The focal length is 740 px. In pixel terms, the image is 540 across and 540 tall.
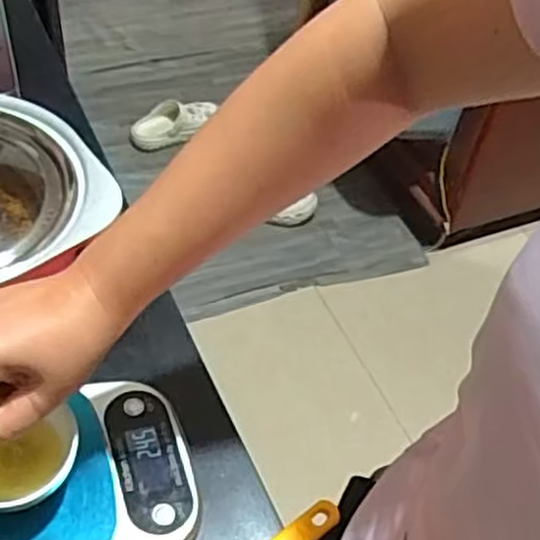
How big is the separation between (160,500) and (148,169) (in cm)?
160.1

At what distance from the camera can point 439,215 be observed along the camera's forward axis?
185.3 cm

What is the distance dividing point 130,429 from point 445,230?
144.2cm

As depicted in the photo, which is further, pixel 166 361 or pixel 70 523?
pixel 166 361

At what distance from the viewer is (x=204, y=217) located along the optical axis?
0.417m

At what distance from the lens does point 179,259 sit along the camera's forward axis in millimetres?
422

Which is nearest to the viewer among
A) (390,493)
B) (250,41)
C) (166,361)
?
(390,493)

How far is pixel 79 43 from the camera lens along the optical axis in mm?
2366

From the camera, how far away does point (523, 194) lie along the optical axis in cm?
183.5

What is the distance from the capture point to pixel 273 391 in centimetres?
149.3

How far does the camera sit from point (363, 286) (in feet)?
5.823

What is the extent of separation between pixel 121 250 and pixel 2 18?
1.231ft

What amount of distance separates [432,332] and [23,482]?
4.295ft

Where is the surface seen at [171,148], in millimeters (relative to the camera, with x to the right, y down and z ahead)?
(-269, -330, 2051)

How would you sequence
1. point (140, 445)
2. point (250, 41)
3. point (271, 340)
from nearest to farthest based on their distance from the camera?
point (140, 445) < point (271, 340) < point (250, 41)

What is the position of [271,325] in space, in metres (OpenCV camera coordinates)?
(0.004, 0.125, 1.658)

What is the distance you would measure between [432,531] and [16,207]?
0.506 m

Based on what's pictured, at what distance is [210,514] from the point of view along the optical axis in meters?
0.505

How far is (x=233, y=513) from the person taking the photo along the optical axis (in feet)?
1.686

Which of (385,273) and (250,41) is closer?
(385,273)

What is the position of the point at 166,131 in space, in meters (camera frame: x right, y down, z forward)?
(-0.284, -0.377, 2.066)

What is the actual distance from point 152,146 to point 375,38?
1.723 metres
